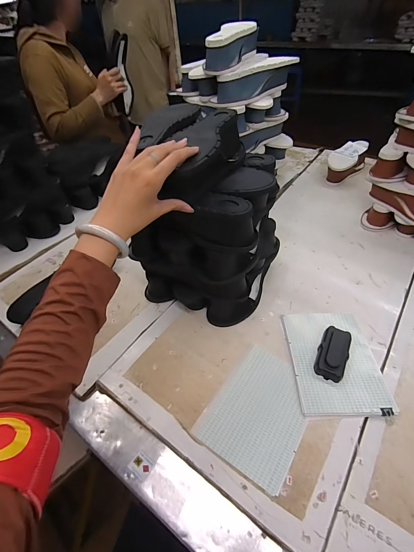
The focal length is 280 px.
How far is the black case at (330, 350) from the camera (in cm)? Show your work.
Edge pixels: (340, 329), (325, 379)
Real size ≈ 10.1 cm
Size in pixels = sqrt((340 - 325)^2 + (379 - 329)^2) = 52 px
Depth = focal length * real size / size in pixels = 280 * 10.1 / 52 = 54.4 cm
